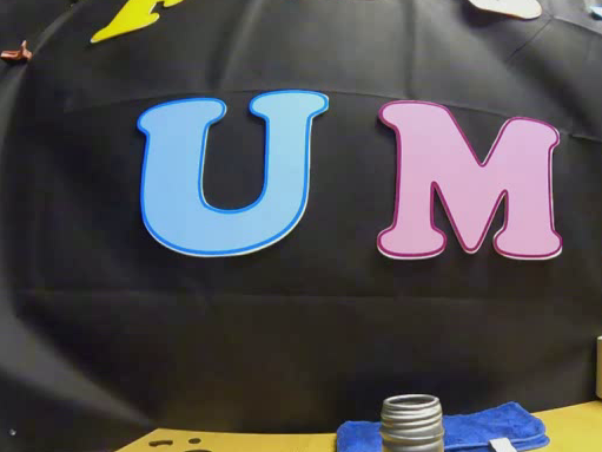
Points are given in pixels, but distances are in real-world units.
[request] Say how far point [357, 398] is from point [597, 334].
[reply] The vector from point [357, 398] to point [597, 334] has a length of 54.7 centimeters.
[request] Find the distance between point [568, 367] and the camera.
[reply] Seen from the camera, point [568, 367] lies at a depth of 58.2 centimeters.
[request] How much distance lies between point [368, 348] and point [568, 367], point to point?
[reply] Point [368, 348] and point [568, 367] sit about 44.2 centimeters from each other.
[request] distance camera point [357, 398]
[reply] Point [357, 398] is at a depth of 55.2 centimeters.
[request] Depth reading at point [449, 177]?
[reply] Along the camera's viewing axis, point [449, 177] is 60.7 centimeters out.
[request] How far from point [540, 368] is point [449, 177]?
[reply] Taking depth into account, point [449, 177] and point [540, 368] are 45.2 centimeters apart.
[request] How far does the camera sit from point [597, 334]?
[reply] Point [597, 334] lies at roughly 59.8 centimeters from the camera.
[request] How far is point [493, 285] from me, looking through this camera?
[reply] In this image, the depth of point [493, 285] is roughly 59.1 centimeters.
